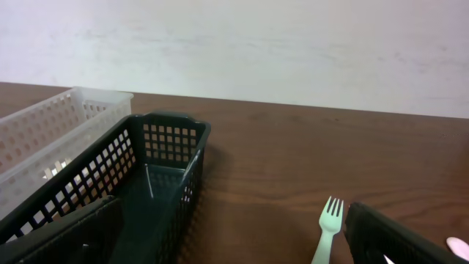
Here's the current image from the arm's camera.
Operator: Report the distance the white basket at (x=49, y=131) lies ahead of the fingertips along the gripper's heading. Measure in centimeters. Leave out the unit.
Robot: 26.3
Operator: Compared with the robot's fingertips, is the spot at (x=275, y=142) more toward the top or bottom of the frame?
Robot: top
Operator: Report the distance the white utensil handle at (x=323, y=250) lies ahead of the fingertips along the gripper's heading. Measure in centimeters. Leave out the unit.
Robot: 11.4
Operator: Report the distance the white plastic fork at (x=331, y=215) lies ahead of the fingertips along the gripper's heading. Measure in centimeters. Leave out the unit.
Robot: 16.2
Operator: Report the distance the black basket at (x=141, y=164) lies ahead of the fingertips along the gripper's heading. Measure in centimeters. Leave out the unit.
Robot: 24.6
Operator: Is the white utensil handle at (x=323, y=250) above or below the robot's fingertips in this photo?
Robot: below
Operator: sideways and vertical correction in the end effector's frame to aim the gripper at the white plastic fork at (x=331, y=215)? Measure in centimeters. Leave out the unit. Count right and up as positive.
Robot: 12.7, -15.5
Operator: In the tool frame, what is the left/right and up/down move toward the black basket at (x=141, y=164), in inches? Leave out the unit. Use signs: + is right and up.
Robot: -5.8, -5.2
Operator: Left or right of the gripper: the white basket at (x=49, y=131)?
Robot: left
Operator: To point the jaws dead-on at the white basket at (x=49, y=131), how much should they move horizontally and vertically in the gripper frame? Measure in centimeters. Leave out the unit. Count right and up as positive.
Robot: -29.0, -8.4
